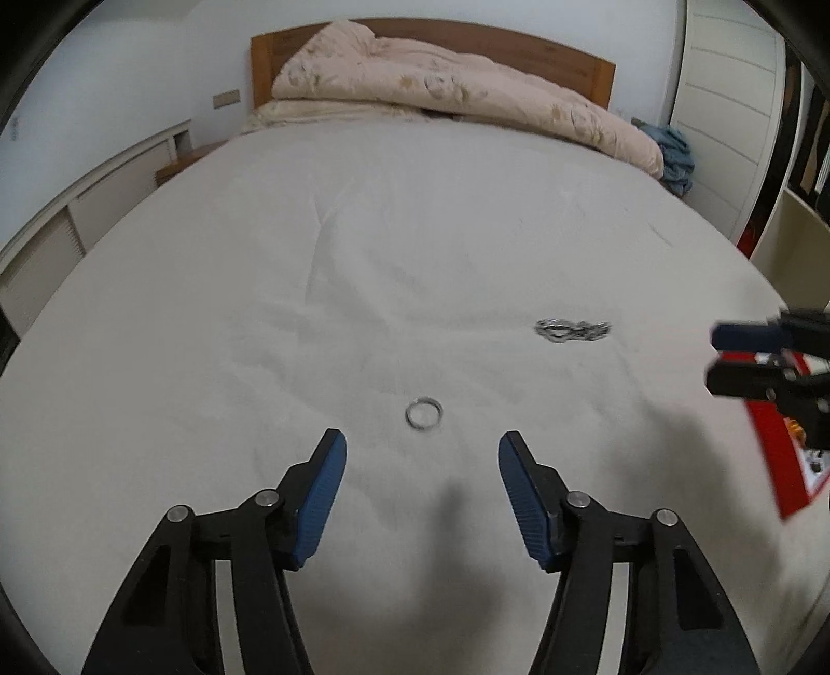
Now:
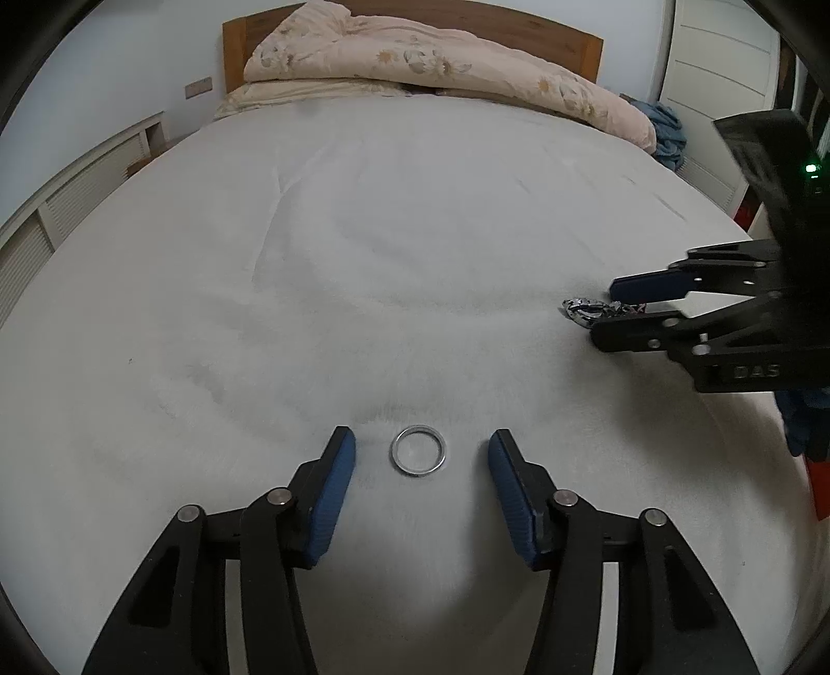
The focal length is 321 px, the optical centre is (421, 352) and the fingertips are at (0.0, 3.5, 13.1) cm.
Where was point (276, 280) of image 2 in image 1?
[323, 298]
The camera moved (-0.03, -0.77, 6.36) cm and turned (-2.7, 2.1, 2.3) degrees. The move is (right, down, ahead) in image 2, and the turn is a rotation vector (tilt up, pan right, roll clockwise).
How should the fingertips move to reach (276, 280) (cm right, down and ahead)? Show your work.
In image 1: (323, 298)
Lens distortion: too large to triangulate
Depth ~ 17.8 cm
Right of the camera ~ -8.9 cm
Down from the camera ~ -4.4 cm
Offset = (right, down, depth) - fingertips = (-8.9, -4.4, 17.8) - (0.0, 3.5, 13.1) = (-8.9, -7.9, 4.7) cm
Would closing now pinch that exact spot? no
